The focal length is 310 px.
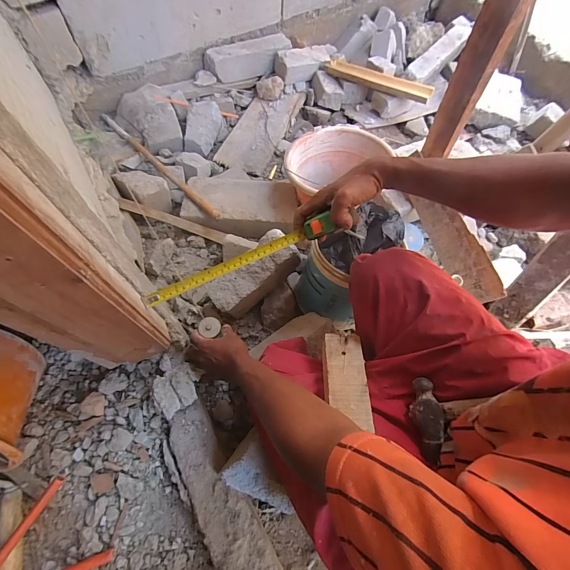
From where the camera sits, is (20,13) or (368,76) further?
(368,76)

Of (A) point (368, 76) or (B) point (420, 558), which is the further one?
(A) point (368, 76)

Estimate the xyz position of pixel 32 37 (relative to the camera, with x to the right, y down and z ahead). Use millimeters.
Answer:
(-594, -578, 744)

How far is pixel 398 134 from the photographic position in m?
1.019

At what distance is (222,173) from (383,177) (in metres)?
0.594

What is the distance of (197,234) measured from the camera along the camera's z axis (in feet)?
2.527

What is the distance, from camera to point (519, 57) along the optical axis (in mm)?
1104

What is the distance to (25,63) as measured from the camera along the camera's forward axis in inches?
25.26

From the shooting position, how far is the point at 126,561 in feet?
1.591

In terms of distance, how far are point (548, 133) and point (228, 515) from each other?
50.90 inches

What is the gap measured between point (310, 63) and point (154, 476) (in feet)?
3.893

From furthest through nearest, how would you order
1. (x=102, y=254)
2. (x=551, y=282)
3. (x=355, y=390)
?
(x=551, y=282), (x=355, y=390), (x=102, y=254)

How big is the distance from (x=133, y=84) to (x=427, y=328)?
3.405 feet

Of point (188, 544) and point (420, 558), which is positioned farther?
point (188, 544)

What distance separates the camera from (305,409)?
0.328 meters

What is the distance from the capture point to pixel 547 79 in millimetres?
1097

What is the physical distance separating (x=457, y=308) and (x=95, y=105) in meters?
1.086

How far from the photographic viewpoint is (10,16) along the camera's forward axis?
69.8cm

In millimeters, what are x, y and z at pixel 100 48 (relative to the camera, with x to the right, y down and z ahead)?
(-479, -611, 827)

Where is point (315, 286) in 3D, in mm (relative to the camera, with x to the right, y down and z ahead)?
(58, 4, 619)

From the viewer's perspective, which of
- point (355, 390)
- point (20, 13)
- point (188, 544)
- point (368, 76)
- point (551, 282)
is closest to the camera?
point (355, 390)

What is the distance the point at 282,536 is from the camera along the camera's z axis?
543 millimetres

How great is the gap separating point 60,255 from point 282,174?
0.770m
